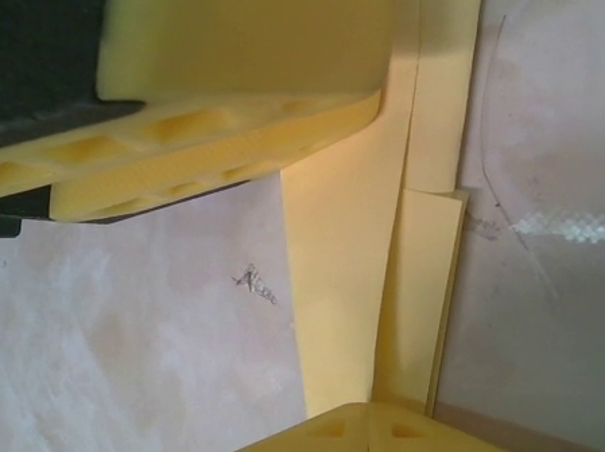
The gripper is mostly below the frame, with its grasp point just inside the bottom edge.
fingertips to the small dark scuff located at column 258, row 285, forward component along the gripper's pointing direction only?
Roughly 3.5 cm.
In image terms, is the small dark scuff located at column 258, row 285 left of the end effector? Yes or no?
yes
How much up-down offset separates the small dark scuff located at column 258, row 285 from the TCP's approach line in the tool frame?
Offset is 0.8 cm up.
